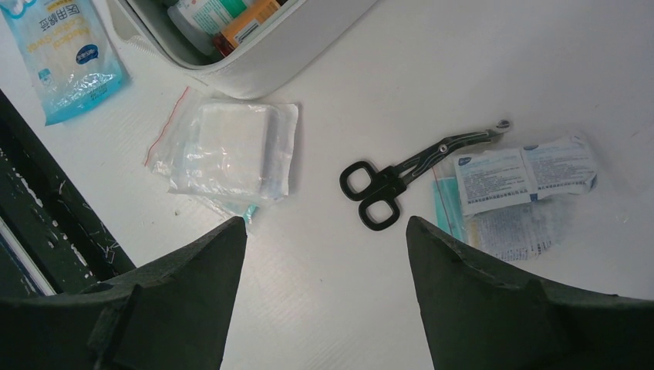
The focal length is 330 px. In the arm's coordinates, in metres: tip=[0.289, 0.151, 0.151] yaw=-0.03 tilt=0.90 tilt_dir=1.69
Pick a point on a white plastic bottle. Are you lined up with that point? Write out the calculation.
White plastic bottle: pixel (200, 17)
Going straight down, the gripper lands at: (357, 204)
Gap right in the picture ≈ -0.121 m
Gap up in the picture ≈ 0.150 m
Picture right, in the arm's axes = (cos(yaw), sin(yaw)) = (cos(-0.03), sin(-0.03)) = (1.000, -0.030)
Picture up, in the arm's axes = (-sin(yaw), cos(yaw)) = (0.030, 1.000)
Move = gap right * picture right + gap up * picture up = -0.121 * (1.000, -0.030) + 0.150 * (0.030, 1.000) = (-0.116, 0.154) m
New position = tip + move = (0.289, 0.151) + (-0.116, 0.154) = (0.173, 0.305) m
Length of the move = sqrt((-0.116)^2 + 0.154^2) = 0.193 m
Lined up (within 0.02 m)? 0.193 >= 0.02, so no
